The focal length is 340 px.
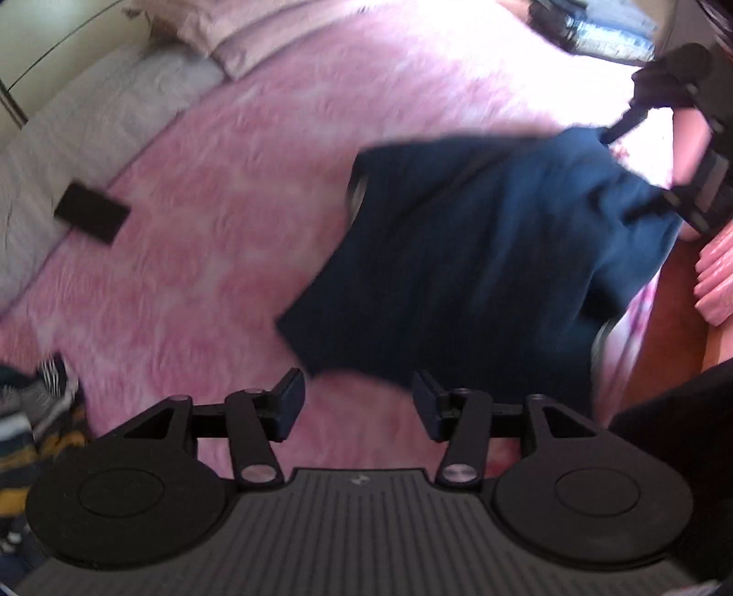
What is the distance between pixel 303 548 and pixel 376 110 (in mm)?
518

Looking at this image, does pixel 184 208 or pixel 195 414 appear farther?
pixel 184 208

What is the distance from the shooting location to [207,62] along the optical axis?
1.673 ft

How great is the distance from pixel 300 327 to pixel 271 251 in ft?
0.318

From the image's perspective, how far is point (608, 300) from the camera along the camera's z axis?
0.888 ft

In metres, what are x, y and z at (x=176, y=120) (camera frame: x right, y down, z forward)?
(-0.344, -0.326, 0.510)

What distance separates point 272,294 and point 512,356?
9.11 inches

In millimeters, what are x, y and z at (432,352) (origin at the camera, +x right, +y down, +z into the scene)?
(61, 48, 284)

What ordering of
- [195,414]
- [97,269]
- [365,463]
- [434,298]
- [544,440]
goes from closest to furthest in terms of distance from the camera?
[544,440], [195,414], [365,463], [434,298], [97,269]

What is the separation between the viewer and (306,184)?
39.5cm

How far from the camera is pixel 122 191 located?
17.51 inches

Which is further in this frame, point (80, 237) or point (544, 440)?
point (80, 237)

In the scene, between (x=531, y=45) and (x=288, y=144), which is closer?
(x=288, y=144)

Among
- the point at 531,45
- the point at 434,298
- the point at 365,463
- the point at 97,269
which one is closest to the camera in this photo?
the point at 365,463

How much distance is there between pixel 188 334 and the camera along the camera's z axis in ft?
1.053

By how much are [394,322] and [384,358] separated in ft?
0.114

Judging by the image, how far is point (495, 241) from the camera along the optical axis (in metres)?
0.312

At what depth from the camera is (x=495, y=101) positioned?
1.471 feet

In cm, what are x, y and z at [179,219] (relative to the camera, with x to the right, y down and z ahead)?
(-23.6, -9.9, 39.6)

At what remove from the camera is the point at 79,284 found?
37.5 cm

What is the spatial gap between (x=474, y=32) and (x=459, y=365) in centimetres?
74.7

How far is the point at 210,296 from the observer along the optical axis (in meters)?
0.338
